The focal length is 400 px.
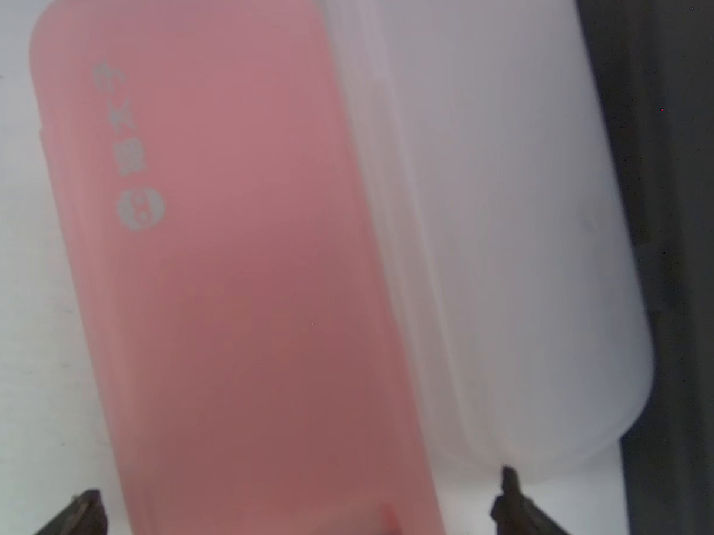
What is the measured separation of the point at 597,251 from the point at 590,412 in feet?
0.157

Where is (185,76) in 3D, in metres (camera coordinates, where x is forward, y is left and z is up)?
(0.104, 0.047, 0.049)

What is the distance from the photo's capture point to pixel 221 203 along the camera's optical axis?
0.104 metres

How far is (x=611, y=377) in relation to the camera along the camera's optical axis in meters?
0.141

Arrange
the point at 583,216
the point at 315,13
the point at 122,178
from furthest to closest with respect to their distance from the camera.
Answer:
the point at 583,216 → the point at 315,13 → the point at 122,178

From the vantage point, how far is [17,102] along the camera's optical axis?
0.094 metres

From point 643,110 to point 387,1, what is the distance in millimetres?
81

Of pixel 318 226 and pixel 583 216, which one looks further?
pixel 583 216

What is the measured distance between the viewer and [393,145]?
0.412ft

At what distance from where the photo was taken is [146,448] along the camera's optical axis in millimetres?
92

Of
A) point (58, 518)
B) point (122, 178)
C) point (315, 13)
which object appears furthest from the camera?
point (315, 13)

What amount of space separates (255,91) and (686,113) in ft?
0.396

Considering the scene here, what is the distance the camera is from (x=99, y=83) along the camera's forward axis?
0.097 m

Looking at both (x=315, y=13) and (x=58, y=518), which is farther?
(x=315, y=13)

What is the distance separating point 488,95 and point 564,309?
6.8 cm

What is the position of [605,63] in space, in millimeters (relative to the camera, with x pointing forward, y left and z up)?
(143, -75, 59)

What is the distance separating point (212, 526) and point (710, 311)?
0.147 meters

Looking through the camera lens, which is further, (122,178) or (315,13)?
(315,13)

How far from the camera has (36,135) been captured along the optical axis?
9.5cm

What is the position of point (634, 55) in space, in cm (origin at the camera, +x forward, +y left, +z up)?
(13.4, -7.9, 5.7)

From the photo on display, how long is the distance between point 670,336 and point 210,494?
13.6 centimetres

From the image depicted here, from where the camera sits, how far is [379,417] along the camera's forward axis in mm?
115

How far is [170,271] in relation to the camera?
9.7cm
